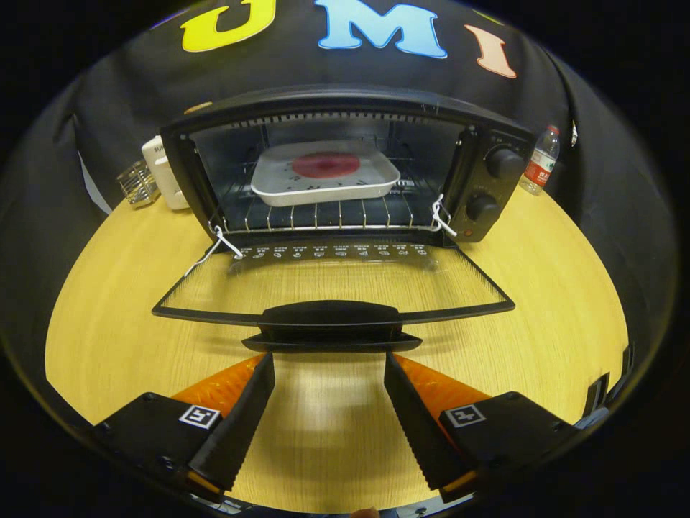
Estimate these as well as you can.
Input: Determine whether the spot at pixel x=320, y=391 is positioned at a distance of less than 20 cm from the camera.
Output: yes
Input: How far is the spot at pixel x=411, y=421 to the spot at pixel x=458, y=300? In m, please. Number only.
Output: 0.141
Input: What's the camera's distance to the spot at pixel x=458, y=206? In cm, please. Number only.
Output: 18.1
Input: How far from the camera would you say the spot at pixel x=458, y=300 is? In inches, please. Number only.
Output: 7.5
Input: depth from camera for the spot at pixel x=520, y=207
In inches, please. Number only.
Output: 12.0
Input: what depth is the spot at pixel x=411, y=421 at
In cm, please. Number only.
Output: 7.9
